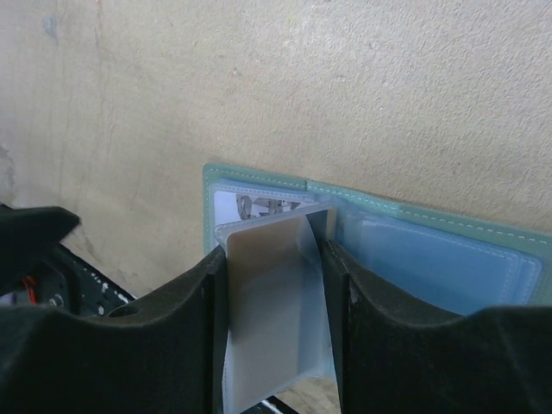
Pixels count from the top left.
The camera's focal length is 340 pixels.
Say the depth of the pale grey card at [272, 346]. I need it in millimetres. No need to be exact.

About 145 millimetres

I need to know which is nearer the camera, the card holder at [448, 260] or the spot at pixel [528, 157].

The spot at pixel [528, 157]

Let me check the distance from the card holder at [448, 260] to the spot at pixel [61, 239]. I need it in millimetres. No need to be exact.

About 173 millimetres

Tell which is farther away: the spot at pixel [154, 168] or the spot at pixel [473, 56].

The spot at pixel [154, 168]

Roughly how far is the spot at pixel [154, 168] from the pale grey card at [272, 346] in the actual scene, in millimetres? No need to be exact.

About 126 millimetres

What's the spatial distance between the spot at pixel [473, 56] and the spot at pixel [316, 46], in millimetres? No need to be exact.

About 56 millimetres

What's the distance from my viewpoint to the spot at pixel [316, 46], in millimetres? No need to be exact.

About 132 millimetres

